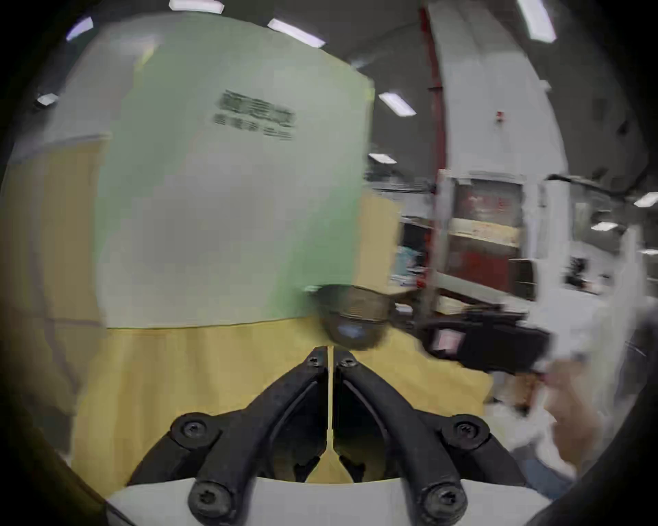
Looking through the camera, pixel <239, 230> is about 632 millimetres away.
Of pixel <451, 245> and pixel <343, 157>, the lower depth value goes to pixel <343, 157>.
The photo places pixel <320, 143> at a depth of 748 millimetres.
The camera's distance to pixel <439, 268> is greater than its distance to pixel <261, 279> by 541 millimetres.
As far as I can tell, pixel <189, 267> is 547 millimetres from the camera.
In the real scene, pixel <239, 230> and pixel <439, 268> are separated by 1278 millimetres, point to point.
